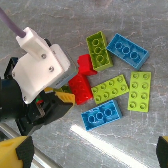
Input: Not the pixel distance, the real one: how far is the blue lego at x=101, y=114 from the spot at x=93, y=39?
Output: 13.7 cm.
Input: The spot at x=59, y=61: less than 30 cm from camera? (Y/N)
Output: Y.
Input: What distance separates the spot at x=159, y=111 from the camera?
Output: 23.5 cm.
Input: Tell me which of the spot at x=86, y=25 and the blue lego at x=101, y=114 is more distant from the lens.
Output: The spot at x=86, y=25.
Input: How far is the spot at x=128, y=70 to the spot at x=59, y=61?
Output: 13.7 cm.
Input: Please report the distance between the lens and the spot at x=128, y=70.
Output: 26.7 cm.
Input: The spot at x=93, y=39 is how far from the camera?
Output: 29.1 cm.
